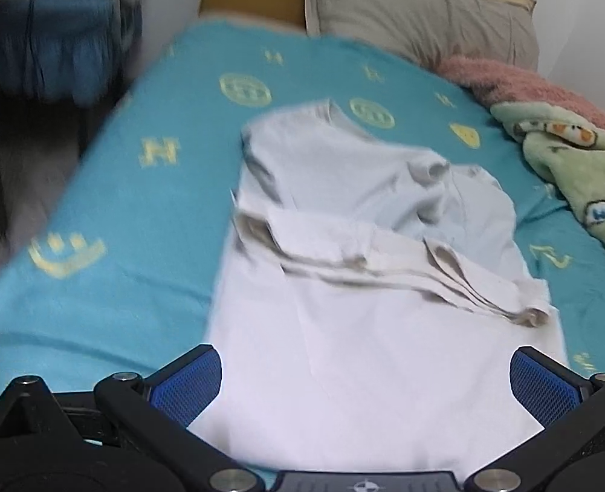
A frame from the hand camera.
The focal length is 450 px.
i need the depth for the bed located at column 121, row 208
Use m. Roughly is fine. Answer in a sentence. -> In camera coordinates, the bed located at column 121, row 208 has a depth of 0.38 metres.
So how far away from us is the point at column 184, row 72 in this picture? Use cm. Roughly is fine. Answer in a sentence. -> The point at column 184, row 72 lies at roughly 64 centimetres from the camera.
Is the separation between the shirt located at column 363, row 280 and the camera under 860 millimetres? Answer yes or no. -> yes
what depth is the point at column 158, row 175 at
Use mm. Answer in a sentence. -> The point at column 158, row 175 is at a depth of 431 millimetres.
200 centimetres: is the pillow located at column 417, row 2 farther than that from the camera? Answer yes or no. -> no
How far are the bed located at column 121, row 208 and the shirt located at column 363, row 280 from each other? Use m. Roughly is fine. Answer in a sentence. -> The bed located at column 121, row 208 and the shirt located at column 363, row 280 are 0.22 metres apart.
